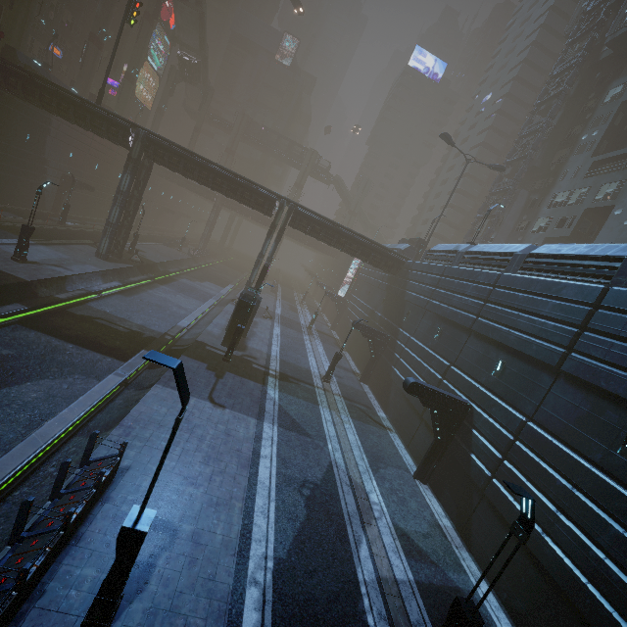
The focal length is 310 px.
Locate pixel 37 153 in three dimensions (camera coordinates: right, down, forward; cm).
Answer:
(-2985, -1734, 3394)

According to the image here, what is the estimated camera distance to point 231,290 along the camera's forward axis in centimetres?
4578

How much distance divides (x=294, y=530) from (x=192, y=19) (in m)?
70.3

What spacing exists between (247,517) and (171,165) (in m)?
28.5

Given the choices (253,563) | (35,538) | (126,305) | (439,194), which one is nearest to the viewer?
(35,538)

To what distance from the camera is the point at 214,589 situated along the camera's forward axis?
7.63m

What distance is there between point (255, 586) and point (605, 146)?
48.2 meters

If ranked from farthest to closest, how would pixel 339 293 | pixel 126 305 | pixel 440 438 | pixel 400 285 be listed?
1. pixel 339 293
2. pixel 400 285
3. pixel 126 305
4. pixel 440 438

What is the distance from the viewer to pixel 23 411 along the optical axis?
37.1 ft

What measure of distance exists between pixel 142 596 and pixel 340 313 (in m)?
39.5

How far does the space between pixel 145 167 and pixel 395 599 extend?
3588 cm

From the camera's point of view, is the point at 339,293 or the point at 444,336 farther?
the point at 339,293

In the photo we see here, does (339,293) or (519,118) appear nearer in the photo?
(339,293)

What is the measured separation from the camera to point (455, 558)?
482 inches

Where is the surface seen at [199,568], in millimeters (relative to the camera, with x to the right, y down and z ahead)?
(-2884, 6449, 7922)

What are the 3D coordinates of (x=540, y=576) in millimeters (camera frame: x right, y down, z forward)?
(7511, 8712, 10383)

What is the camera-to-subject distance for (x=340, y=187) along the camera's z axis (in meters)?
74.8

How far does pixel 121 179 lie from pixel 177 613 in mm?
31133

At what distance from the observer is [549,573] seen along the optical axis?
10039mm

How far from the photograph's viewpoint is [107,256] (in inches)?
1139

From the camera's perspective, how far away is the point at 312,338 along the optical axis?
35.6 meters

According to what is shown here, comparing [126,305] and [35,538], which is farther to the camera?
[126,305]

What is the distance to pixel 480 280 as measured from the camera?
19.1 m
